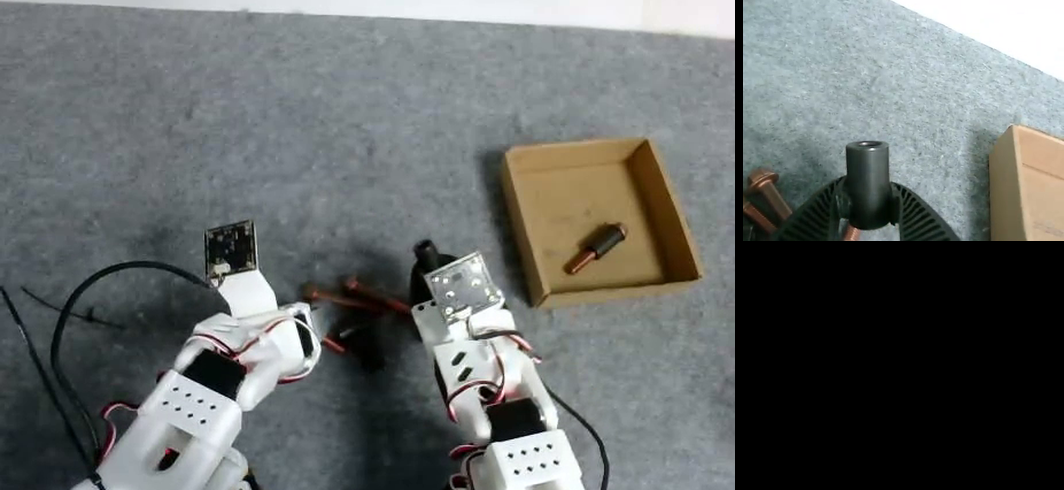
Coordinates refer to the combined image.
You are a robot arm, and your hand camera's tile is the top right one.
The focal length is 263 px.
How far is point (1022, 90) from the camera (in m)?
0.335
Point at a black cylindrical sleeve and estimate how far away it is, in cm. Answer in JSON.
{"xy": [866, 171], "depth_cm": 11.0}
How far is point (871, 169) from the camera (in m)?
0.110
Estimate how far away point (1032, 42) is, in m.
0.366
